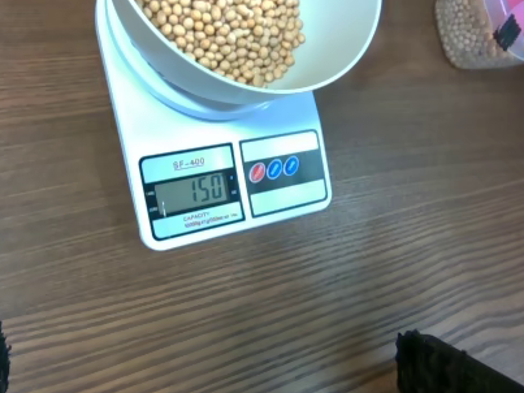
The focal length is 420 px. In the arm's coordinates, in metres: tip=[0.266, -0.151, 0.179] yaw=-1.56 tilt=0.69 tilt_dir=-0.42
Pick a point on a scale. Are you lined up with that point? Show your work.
Scale: pixel (228, 160)
Where the gripper would land if it went straight down: (113, 299)
Error right in the image ≈ 0.071 m
Error up in the image ≈ 0.094 m
Image right, in the arm's axes = (cos(yaw), sin(yaw)) = (cos(-1.56), sin(-1.56)) = (0.011, -1.000)
Image up, in the arm's axes = (-sin(yaw), cos(yaw)) = (1.000, 0.011)
Move = error right · image right + error up · image up = 0.071 · (0.011, -1.000) + 0.094 · (1.000, 0.011) = (0.095, -0.070) m
New position = tip + move = (0.266, -0.151) + (0.095, -0.070) = (0.361, -0.221) m
Distance to move = √(0.095² + (-0.070)²) = 0.118 m
Lined up (within 0.02 m)? 0.118 ≥ 0.02, so no
